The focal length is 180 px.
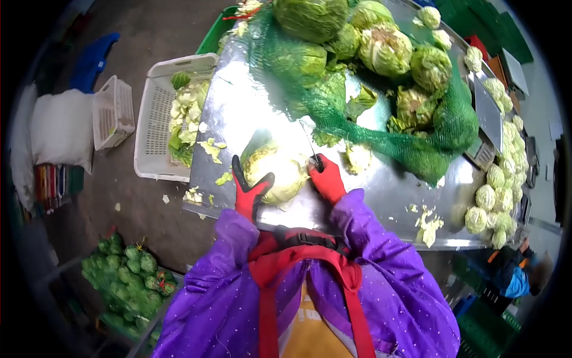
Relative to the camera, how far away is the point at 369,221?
1.161ft

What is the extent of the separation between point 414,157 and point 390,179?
0.384 ft

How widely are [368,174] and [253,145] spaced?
1.087 feet

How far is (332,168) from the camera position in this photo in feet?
1.43

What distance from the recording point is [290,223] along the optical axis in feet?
1.69

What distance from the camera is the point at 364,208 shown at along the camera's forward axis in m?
0.38

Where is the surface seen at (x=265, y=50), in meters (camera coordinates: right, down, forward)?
(-0.053, -0.304, 0.347)

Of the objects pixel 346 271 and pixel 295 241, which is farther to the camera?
pixel 295 241

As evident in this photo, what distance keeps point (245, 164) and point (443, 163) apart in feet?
1.64

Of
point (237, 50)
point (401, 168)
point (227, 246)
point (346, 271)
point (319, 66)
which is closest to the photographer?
point (346, 271)

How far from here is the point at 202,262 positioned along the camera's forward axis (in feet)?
1.07

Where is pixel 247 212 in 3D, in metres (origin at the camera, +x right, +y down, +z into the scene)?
(-0.083, 0.066, 0.370)

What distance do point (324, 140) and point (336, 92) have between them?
149mm

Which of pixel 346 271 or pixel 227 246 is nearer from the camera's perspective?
pixel 346 271

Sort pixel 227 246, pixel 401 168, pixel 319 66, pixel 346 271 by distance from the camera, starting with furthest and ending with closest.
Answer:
pixel 401 168 > pixel 319 66 > pixel 227 246 > pixel 346 271

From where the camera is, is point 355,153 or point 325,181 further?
point 355,153

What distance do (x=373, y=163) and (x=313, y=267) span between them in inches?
14.26

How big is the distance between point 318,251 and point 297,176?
0.592 ft

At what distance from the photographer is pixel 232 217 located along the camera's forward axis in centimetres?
34.7

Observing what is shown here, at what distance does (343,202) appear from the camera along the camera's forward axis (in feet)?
1.25

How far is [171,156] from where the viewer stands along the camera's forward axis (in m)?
0.90

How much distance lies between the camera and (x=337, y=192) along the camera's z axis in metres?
0.42

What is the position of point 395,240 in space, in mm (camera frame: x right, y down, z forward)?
(225, 125, 321)
